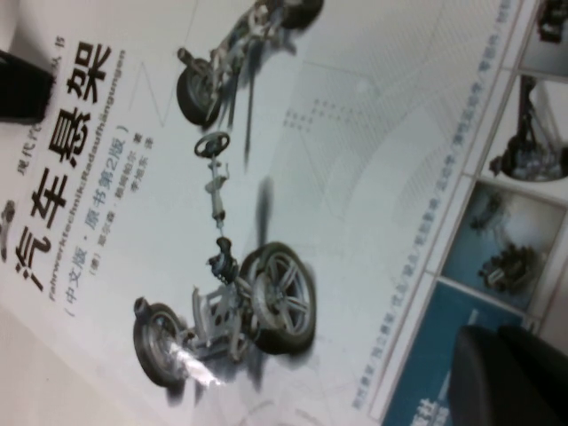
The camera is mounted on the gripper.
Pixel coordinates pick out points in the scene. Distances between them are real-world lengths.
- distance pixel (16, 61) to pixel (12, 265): 4 inches
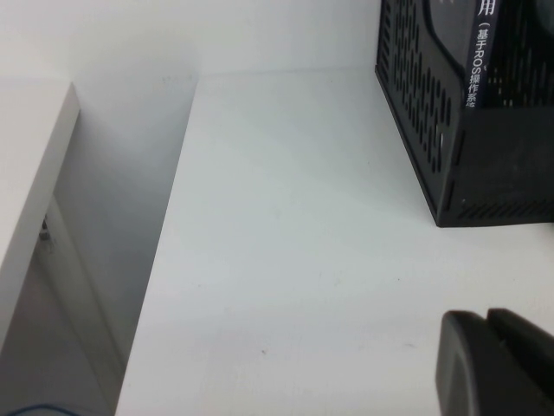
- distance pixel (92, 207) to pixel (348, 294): 19 inches
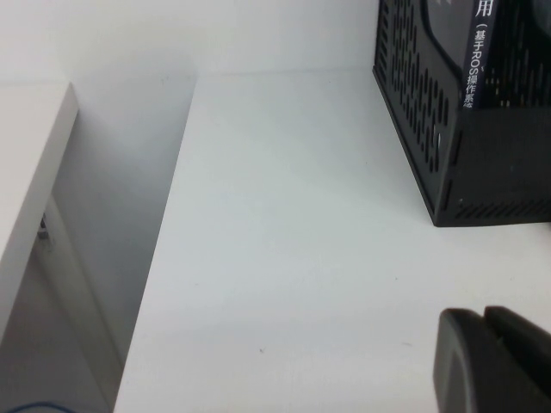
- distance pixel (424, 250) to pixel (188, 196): 8 inches
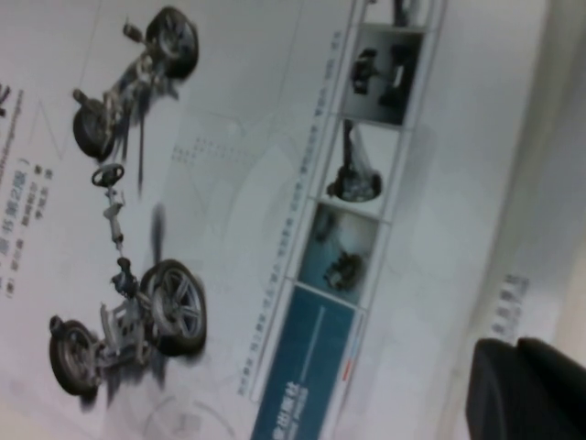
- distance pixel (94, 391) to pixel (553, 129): 8 inches
